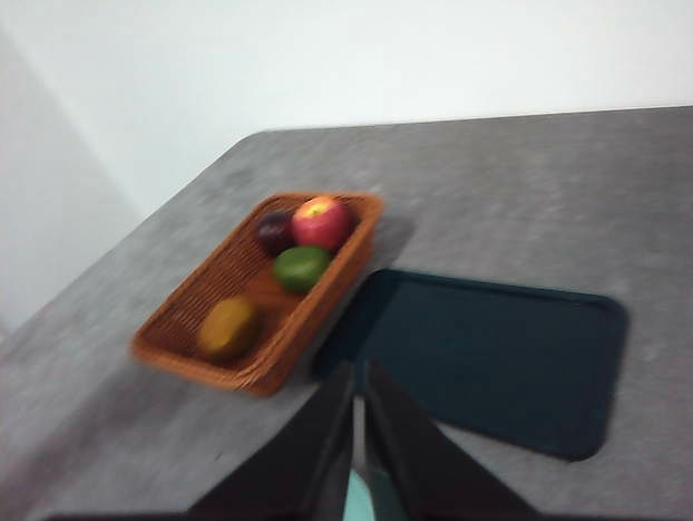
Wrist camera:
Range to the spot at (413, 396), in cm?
About 44.4 centimeters.
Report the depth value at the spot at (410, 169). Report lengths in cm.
About 74.8 centimeters.
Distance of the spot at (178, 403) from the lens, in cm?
About 54.0 centimeters.
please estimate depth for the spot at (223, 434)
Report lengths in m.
About 0.488 meters.
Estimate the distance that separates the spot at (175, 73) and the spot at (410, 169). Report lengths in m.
About 0.605 meters.
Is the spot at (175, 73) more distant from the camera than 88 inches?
Nope.
